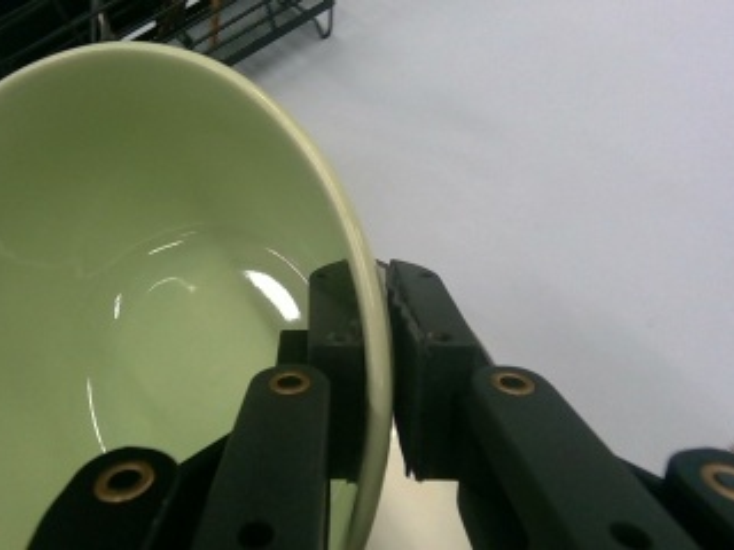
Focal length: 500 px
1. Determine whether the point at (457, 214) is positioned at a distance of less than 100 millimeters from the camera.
No.
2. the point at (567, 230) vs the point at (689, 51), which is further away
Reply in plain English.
Looking at the point at (567, 230) and the point at (689, 51), the one further back is the point at (689, 51).
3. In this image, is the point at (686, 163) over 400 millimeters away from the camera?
No.
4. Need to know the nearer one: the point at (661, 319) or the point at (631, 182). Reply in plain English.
Between the point at (661, 319) and the point at (631, 182), the one more in the foreground is the point at (661, 319).
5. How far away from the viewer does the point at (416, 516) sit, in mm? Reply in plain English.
The point at (416, 516) appears at a camera distance of 174 millimeters.
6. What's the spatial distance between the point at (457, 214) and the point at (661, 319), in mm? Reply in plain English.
Straight-line distance, the point at (457, 214) to the point at (661, 319): 98 millimeters.
